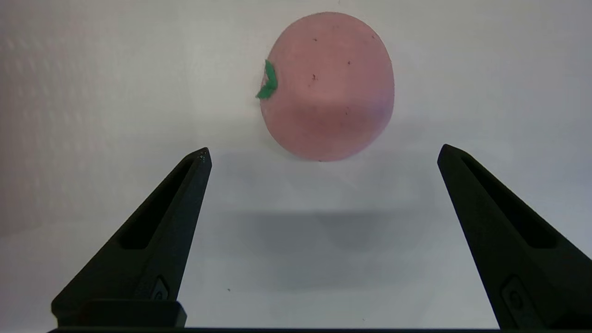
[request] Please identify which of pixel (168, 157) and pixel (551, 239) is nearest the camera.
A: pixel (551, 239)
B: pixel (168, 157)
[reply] A: pixel (551, 239)
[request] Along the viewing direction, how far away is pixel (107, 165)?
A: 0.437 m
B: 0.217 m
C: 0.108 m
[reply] B: 0.217 m
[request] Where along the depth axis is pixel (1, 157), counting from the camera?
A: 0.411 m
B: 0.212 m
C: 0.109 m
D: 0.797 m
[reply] B: 0.212 m
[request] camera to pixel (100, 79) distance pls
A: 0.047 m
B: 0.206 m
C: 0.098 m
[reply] B: 0.206 m
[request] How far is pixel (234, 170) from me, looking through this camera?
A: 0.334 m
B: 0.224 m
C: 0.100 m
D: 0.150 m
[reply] B: 0.224 m
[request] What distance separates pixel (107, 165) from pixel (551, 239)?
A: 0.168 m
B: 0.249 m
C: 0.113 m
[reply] B: 0.249 m
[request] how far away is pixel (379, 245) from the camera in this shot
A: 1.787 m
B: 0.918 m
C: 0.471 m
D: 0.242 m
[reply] D: 0.242 m
